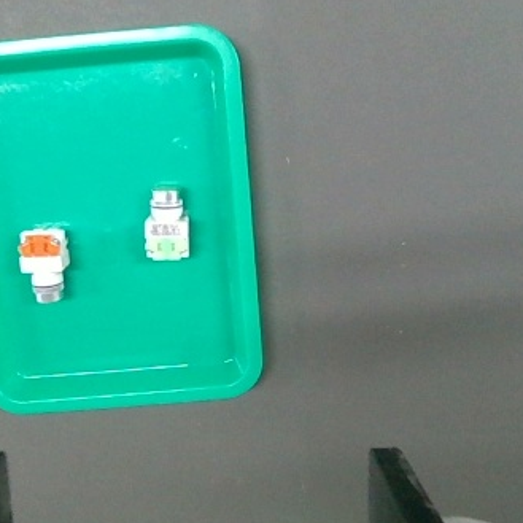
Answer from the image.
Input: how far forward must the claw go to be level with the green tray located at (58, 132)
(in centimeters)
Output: 39.0 cm
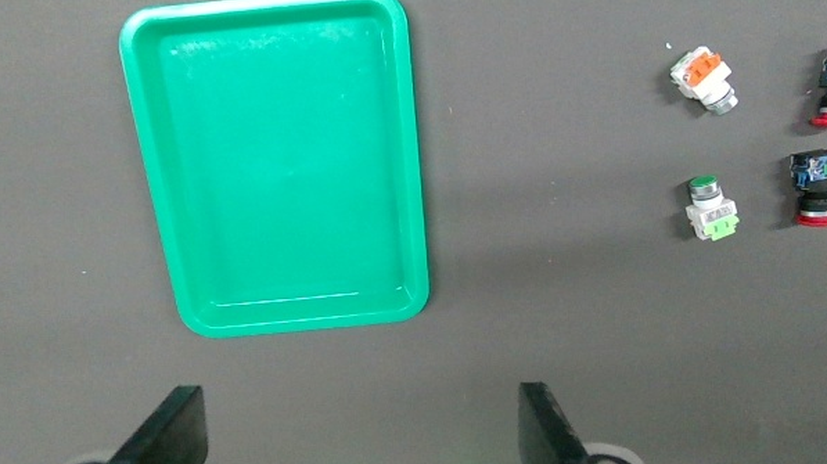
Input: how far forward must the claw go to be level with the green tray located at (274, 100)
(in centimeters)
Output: 37.7 cm
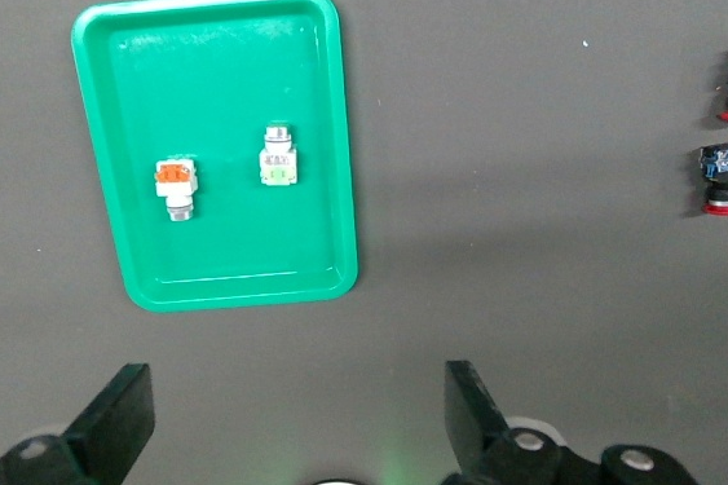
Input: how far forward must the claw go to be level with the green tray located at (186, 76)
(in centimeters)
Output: 37.5 cm
